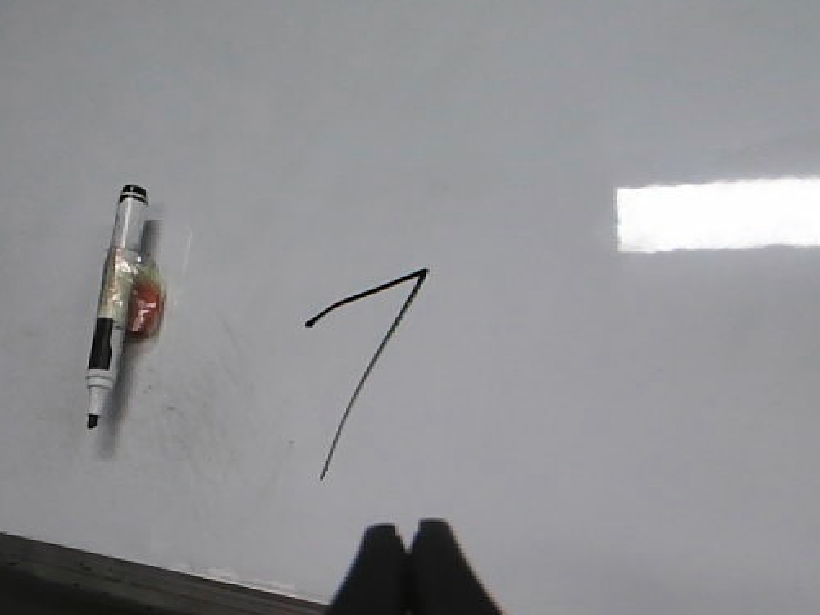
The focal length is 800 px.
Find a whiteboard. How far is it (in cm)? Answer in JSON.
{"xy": [668, 446], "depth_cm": 31.7}
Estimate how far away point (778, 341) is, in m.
0.315
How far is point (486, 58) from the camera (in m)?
0.412
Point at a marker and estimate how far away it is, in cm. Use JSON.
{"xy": [122, 259], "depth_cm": 43.1}
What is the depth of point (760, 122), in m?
0.346
